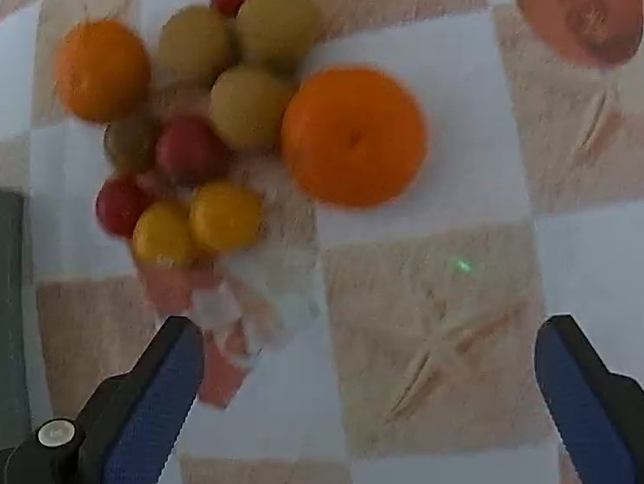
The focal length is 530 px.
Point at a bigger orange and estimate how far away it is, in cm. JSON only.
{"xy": [353, 135], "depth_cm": 13.1}
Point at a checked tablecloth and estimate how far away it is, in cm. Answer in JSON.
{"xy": [623, 201], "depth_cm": 14.1}
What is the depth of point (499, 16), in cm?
15.6
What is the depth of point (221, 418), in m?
0.161
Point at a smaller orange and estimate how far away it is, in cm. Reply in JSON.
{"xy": [101, 67], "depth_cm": 15.7}
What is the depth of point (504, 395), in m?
0.142
